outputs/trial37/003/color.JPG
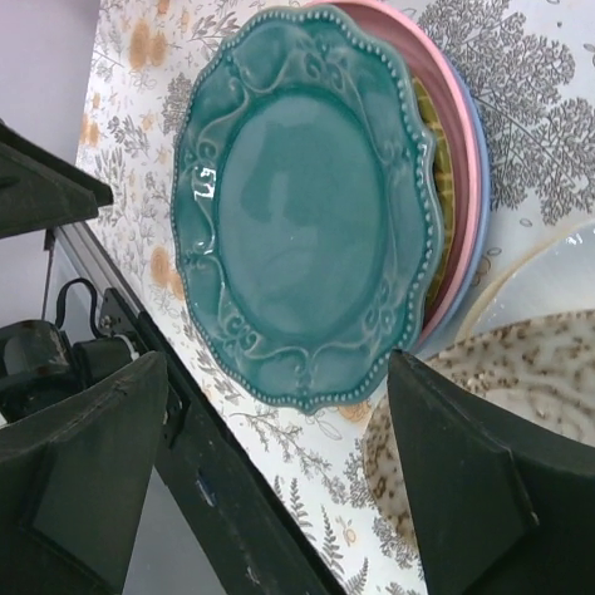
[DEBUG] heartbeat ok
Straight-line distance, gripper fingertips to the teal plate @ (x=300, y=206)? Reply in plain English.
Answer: Looks like 0.130 m.
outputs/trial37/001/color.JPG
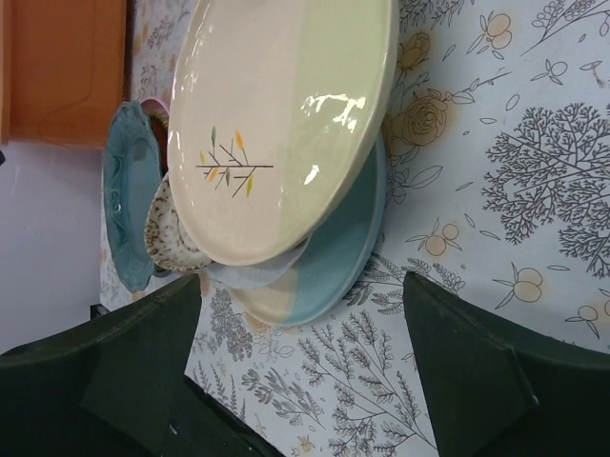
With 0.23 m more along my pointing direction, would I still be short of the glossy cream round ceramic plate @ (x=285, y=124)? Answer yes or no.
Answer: no
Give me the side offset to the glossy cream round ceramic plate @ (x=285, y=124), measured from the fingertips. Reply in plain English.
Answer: Around 0.010 m left.
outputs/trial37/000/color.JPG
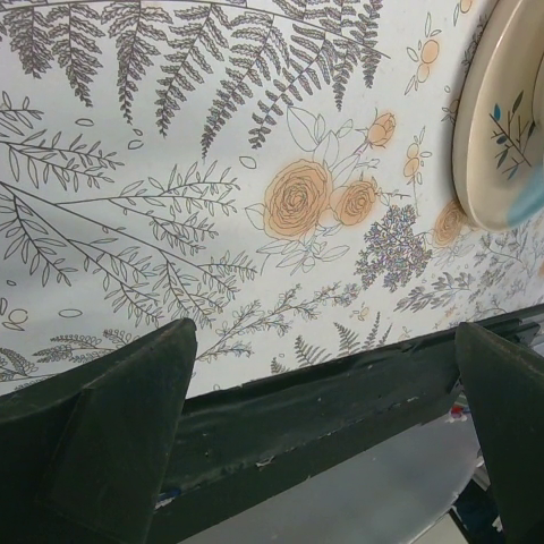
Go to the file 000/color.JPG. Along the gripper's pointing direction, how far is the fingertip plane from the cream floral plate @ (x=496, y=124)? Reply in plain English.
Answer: The cream floral plate @ (x=496, y=124): 0.167 m.
